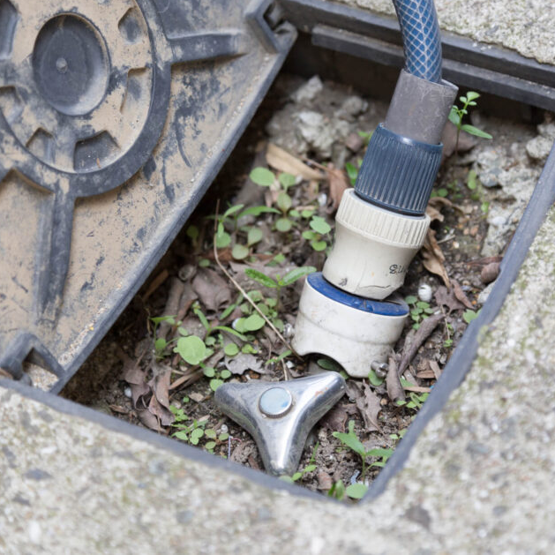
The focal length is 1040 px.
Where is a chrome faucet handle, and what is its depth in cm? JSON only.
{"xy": [281, 414], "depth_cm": 36.1}
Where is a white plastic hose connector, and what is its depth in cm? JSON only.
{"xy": [348, 327], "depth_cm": 37.5}
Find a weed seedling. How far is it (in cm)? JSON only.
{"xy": [279, 280], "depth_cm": 40.7}
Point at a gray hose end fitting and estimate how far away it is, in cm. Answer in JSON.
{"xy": [420, 108], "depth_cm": 36.9}
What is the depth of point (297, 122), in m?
0.476
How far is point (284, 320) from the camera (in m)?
0.418
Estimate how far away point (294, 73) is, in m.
0.489
